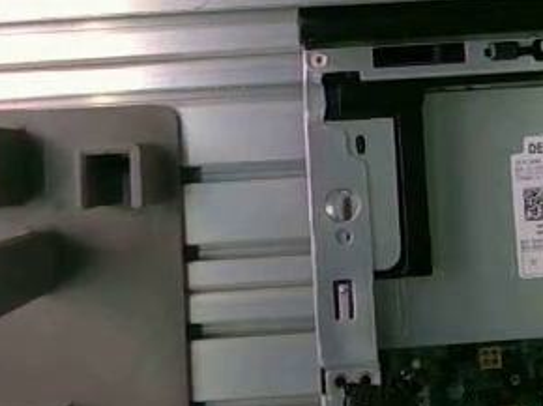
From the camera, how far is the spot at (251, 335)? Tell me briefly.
From the viewpoint of this photo, the spot at (251, 335) is 38.8 cm away.

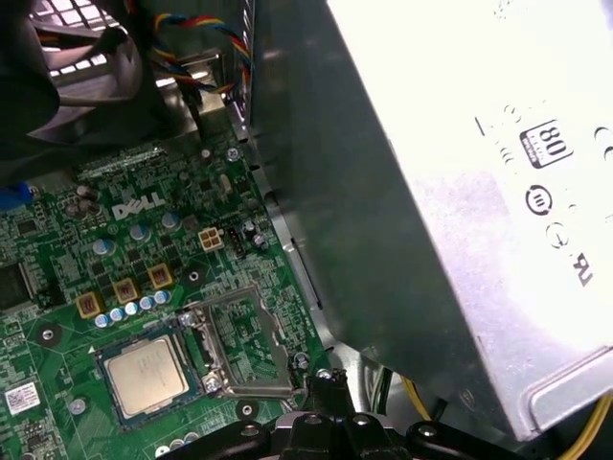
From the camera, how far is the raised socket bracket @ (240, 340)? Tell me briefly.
From the viewpoint of this photo, the raised socket bracket @ (240, 340) is 20.2 cm away.

